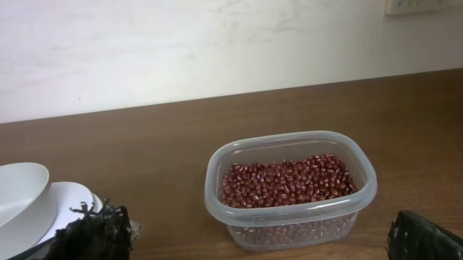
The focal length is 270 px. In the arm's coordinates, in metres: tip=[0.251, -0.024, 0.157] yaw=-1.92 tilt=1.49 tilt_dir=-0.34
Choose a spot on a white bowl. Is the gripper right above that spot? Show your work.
White bowl: at (24, 221)
Spot straight below the gripper: below the image
Gap right in the image ≈ -0.221 m
Gap up in the image ≈ 0.098 m
Image right, in the arm's axes = (cos(yaw), sin(yaw)) = (cos(-1.92), sin(-1.92)) = (-0.342, -0.940)
Image up, in the arm's axes = (-sin(yaw), cos(yaw)) = (0.940, -0.342)
Move = gap right * image right + gap up * image up = -0.221 * (-0.342, -0.940) + 0.098 * (0.940, -0.342) = (0.168, 0.174) m
New position = tip + move = (0.251, -0.024) + (0.168, 0.174) = (0.419, 0.150) m
Length of the move = sqrt(0.168^2 + 0.174^2) = 0.242 m
Lined up (within 0.02 m)? 0.242 >= 0.02, so no
